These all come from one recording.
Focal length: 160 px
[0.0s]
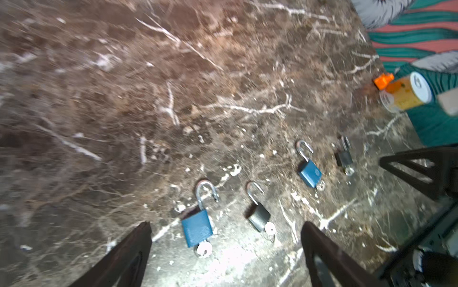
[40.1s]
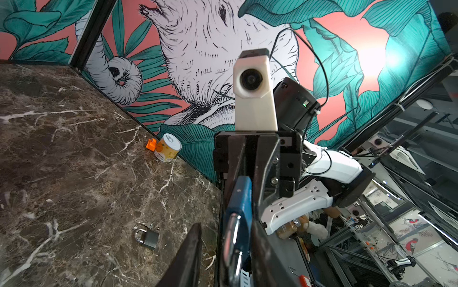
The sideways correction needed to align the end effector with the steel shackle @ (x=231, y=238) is 0.5cm to the right.
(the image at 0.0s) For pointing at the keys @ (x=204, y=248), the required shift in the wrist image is down.
